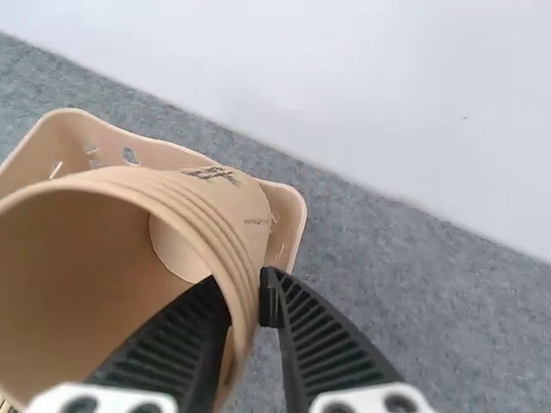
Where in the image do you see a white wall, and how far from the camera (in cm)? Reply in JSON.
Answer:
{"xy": [387, 95], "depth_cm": 33.4}

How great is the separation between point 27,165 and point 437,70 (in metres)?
0.281

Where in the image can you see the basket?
(284, 215)

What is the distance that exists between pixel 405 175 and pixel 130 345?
1.200 ft

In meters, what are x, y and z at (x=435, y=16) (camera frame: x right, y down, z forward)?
(0.104, -0.131, 0.268)

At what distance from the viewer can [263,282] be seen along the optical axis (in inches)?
4.74

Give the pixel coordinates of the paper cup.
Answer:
(112,276)

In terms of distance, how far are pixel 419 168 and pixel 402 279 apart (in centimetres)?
11.3

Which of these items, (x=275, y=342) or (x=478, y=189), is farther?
(x=478, y=189)

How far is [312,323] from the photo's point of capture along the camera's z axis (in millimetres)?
100

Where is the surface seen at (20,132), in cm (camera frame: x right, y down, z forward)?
(-24.7, -7.0, 36.5)

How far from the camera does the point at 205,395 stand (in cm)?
8.6

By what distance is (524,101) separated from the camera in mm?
299

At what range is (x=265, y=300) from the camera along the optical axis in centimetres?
11.8

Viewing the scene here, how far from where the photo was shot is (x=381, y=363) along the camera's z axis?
8.6cm

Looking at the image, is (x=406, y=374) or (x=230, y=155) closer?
(x=406, y=374)

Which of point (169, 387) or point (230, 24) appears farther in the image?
point (230, 24)

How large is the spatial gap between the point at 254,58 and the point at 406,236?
234 mm

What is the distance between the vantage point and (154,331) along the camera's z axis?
0.093 metres

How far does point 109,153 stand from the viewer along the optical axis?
225 millimetres
